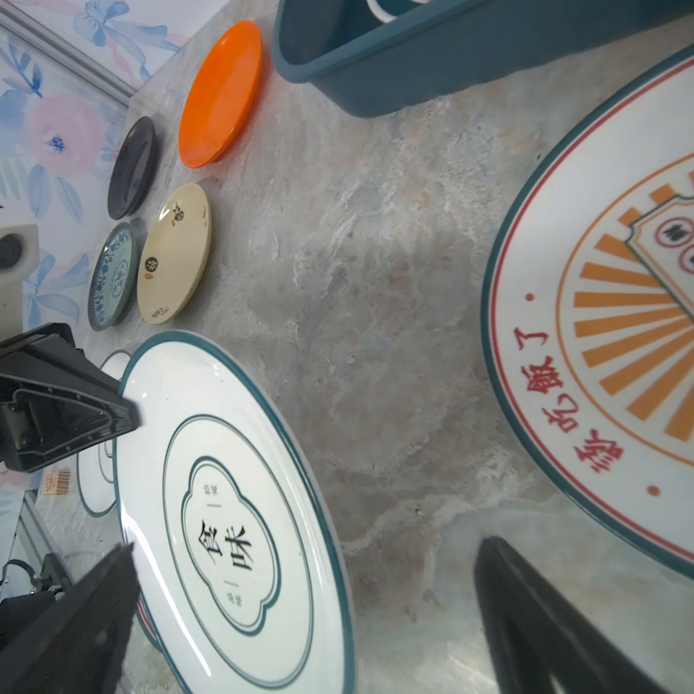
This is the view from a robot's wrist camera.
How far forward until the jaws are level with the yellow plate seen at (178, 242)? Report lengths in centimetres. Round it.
40 centimetres.
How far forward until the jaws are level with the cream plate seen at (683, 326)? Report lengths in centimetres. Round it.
7 centimetres.
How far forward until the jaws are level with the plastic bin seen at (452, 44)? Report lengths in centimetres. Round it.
16 centimetres.
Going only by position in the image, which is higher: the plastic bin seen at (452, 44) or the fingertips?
In the image, the plastic bin seen at (452, 44) appears higher than the fingertips.
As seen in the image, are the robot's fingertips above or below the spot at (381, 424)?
The robot's fingertips appear below the spot at (381, 424) in the image.
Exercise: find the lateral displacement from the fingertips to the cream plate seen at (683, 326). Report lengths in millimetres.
142 millimetres to the right or so.
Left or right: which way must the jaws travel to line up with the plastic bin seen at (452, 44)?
Going by the photo, right.
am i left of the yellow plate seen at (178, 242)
No
